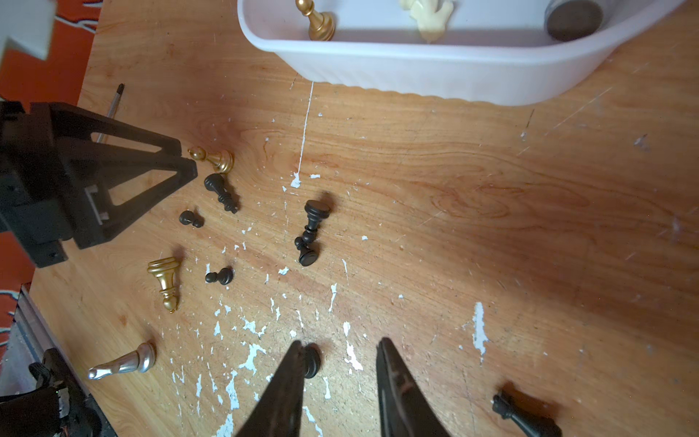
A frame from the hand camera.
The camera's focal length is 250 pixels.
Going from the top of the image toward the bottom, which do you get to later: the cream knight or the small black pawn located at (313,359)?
the small black pawn
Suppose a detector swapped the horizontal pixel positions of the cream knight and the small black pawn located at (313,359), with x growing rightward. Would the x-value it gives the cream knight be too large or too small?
too small
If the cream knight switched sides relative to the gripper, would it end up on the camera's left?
yes
